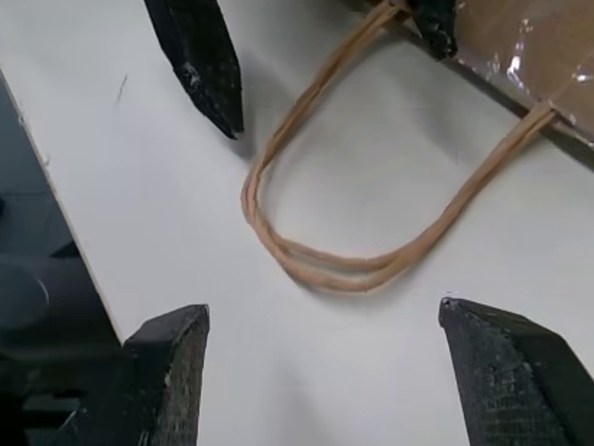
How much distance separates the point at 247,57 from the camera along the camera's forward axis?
0.218m

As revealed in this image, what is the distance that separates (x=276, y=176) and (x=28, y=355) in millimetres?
250

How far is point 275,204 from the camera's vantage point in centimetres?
18.6

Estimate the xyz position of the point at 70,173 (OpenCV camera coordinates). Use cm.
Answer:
(-8.6, -1.9, 21.5)

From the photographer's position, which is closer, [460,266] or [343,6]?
[460,266]

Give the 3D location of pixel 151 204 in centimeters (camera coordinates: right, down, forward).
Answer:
(-5.1, -0.6, 19.7)

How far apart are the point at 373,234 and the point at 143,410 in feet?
0.389

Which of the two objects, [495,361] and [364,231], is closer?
[495,361]

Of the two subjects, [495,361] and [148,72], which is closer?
[495,361]

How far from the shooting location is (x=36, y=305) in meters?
0.366

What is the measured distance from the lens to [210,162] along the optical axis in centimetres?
20.1

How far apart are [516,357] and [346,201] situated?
0.361 ft

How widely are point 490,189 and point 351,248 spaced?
44mm

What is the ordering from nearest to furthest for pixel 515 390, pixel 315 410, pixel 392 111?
pixel 515 390 → pixel 315 410 → pixel 392 111

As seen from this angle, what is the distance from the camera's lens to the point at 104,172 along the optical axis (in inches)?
8.26

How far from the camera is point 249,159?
198mm

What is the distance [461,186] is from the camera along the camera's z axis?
177 mm

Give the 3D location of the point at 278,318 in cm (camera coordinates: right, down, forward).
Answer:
(-0.6, 2.8, 16.6)

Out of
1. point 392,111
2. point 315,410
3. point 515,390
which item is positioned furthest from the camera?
point 392,111

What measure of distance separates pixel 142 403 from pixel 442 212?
0.124m

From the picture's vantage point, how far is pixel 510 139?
17.7cm

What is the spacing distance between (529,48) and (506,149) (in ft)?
0.134

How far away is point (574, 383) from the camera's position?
69mm
